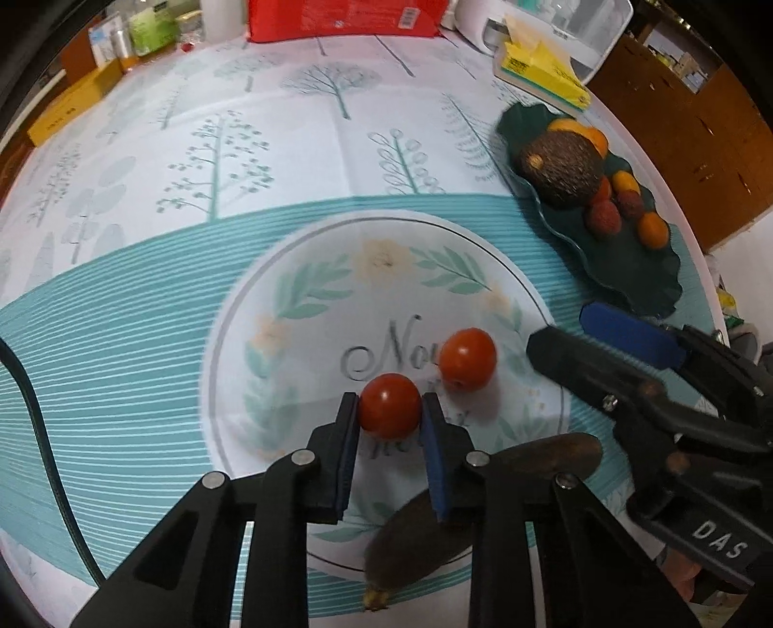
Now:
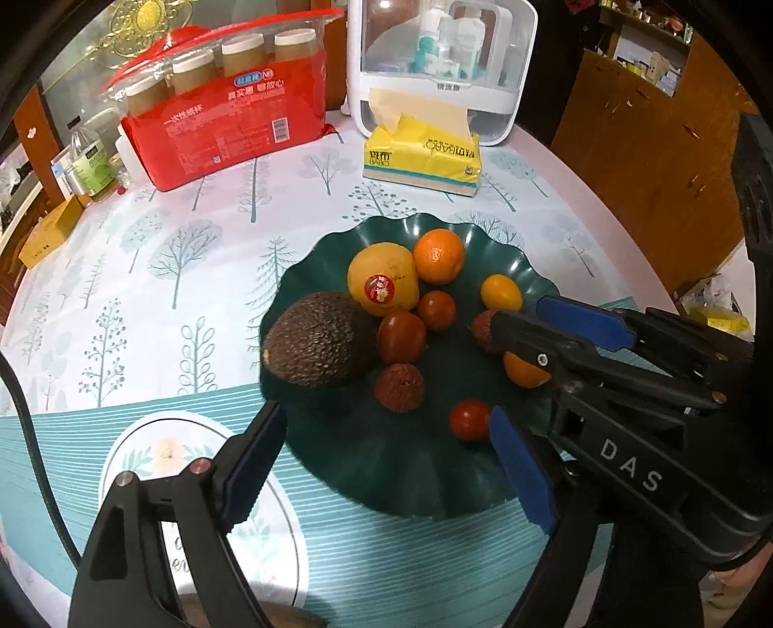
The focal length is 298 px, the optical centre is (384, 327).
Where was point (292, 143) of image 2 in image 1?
[412, 33]
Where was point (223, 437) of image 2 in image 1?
[471, 241]
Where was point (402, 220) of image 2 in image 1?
[557, 114]
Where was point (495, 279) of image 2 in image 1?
[622, 173]
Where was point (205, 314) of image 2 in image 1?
[398, 128]
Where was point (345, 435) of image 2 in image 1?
hidden
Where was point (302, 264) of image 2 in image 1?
[508, 113]
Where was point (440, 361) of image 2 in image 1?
hidden
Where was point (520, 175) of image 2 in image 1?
[595, 116]
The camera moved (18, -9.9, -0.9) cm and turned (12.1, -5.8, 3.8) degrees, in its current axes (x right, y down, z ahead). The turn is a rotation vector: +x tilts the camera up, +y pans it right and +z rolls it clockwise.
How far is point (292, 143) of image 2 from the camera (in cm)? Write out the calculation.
Same point in image 1: (412, 33)
Lens distortion: too large to triangulate
Estimated depth ~ 35.9 cm
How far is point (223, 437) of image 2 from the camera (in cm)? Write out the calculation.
Same point in image 1: (471, 241)
Lens distortion: too large to triangulate
Estimated depth ~ 17.9 cm
